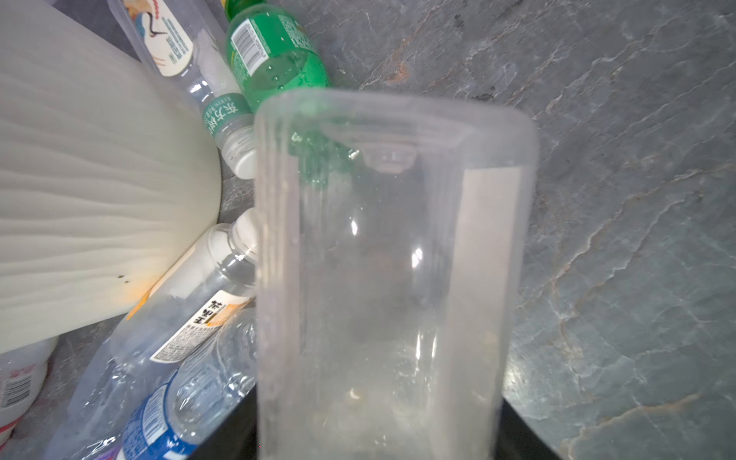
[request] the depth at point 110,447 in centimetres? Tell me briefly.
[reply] Approximately 21.9 cm.
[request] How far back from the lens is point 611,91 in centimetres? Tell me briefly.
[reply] Roughly 16.6 cm from the viewpoint.
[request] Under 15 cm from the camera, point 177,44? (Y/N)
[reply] N.
